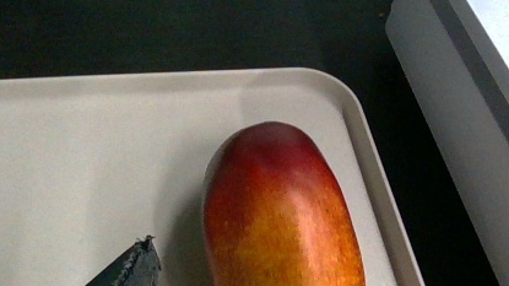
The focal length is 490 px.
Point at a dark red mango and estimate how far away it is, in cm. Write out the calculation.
Pixel: (283, 266)
Edge pixels: (213, 283), (360, 251)
Span in the image = √((360 - 213)² + (283 - 251)²) = 150 px
Actual span ≈ 5.6 cm
Distance from the camera = focal length × actual span / span in the image = 490 × 5.6 / 150 = 18.3 cm
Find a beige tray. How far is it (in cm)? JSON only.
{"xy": [17, 174], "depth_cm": 23.7}
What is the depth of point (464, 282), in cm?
23.8
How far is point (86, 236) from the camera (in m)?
0.223
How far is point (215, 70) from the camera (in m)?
0.301
